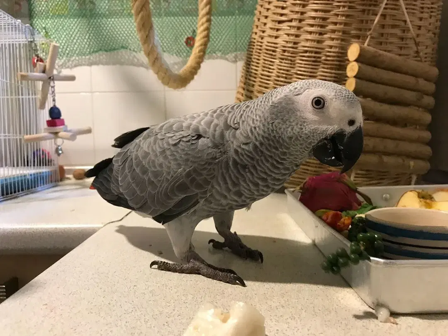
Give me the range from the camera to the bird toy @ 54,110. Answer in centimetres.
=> 91.9 centimeters
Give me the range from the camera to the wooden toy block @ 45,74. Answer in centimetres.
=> 89.3 centimeters
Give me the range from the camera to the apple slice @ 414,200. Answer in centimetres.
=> 64.7 centimeters
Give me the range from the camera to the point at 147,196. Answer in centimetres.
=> 60.1 centimeters
